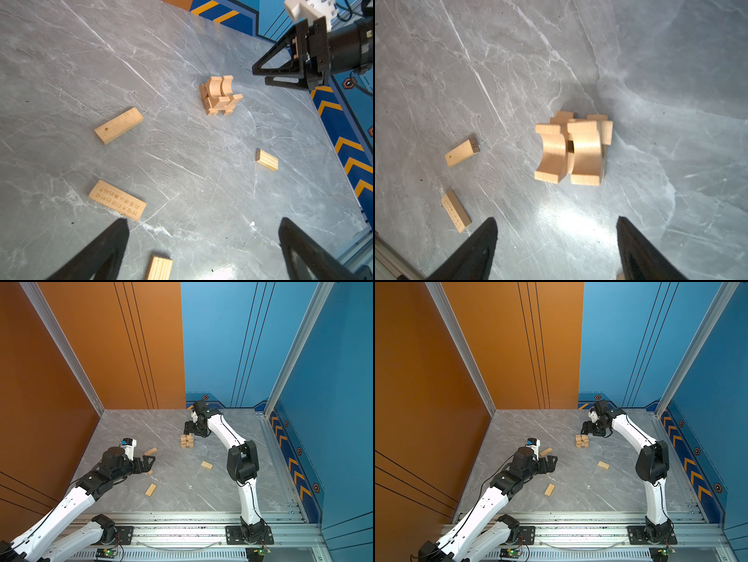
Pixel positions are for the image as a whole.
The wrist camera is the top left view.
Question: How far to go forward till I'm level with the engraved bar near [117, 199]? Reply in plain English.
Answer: 0.104 metres from the fingertips.

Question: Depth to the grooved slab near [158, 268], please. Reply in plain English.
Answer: 0.218 metres, roughly.

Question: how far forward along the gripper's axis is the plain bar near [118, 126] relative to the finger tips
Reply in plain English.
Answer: Something like 0.182 metres.

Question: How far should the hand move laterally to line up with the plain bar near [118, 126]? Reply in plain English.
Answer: Close to 0.139 metres to the left.

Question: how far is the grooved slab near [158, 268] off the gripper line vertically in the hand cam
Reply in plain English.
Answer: Around 0.163 metres down, I think.

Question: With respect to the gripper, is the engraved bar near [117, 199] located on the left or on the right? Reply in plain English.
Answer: The engraved bar near [117, 199]? left.

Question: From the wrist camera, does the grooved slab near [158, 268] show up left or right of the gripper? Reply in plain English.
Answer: That's left.

